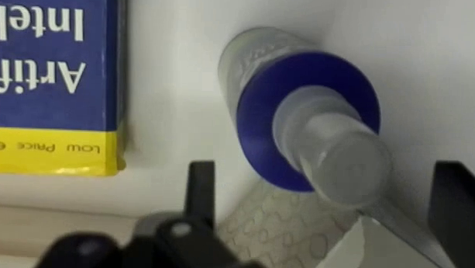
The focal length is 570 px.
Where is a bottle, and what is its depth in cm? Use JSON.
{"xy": [301, 98], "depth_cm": 17.7}
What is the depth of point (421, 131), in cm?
34.2
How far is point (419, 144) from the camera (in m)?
0.344
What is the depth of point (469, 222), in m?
0.141
